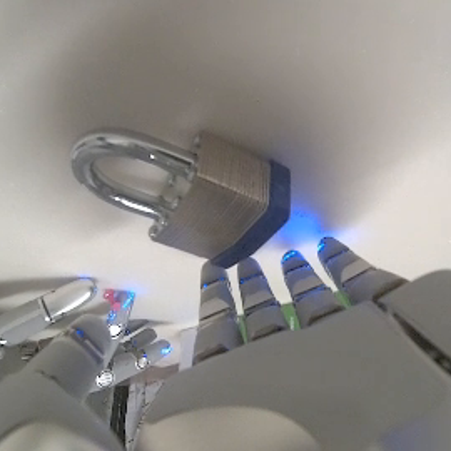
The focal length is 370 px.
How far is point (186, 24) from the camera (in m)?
0.089
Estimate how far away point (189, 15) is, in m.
0.088
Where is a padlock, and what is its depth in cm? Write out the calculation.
Location: (184, 197)
Edges: (73, 143), (281, 226)
Span in the image = √((281 − 73)² + (226 − 143)²) = 224 px
Actual span ≈ 7.1 cm
Depth = focal length × actual span / span in the image = 370 × 7.1 / 224 = 11.7 cm
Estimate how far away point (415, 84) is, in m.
0.108
